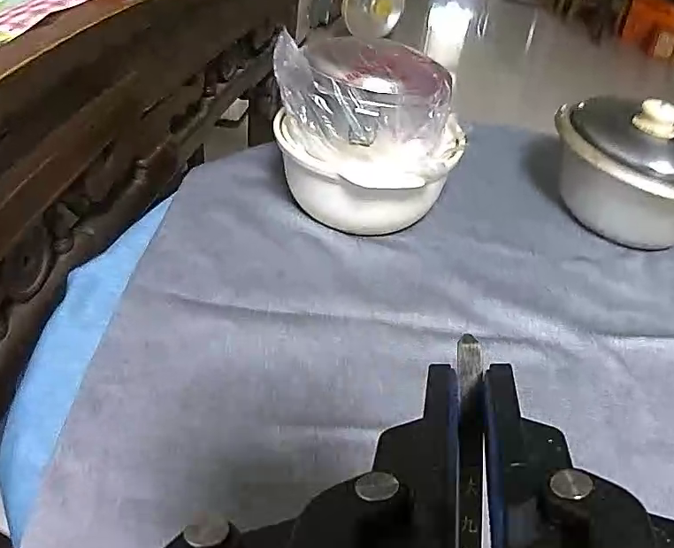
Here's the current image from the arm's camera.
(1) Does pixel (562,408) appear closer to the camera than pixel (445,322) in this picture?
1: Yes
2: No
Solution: 1
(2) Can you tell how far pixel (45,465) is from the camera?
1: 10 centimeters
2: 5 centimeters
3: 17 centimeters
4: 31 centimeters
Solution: 4
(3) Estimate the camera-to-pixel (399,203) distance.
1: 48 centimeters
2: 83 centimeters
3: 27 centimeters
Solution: 1
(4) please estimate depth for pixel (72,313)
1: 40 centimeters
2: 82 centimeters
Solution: 1
